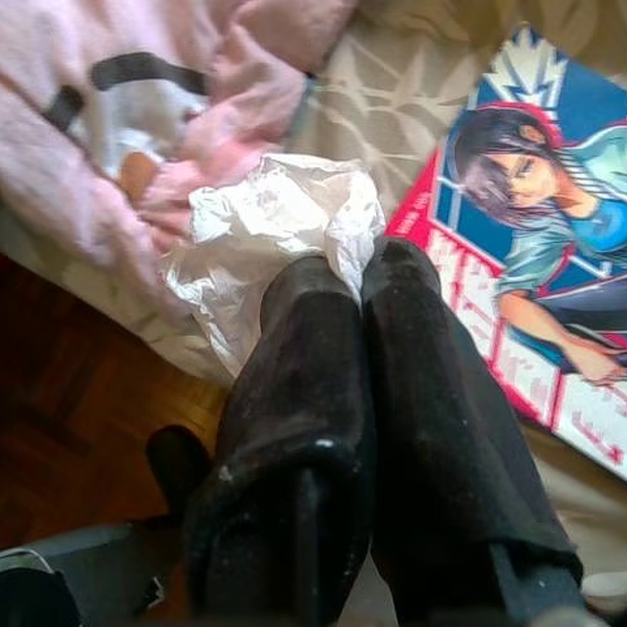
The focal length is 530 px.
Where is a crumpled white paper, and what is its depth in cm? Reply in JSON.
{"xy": [269, 214], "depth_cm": 9.8}
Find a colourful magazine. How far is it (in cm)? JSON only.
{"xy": [602, 301], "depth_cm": 23.4}
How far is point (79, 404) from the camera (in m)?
0.838
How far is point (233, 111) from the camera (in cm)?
24.9
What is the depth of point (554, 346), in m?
0.236
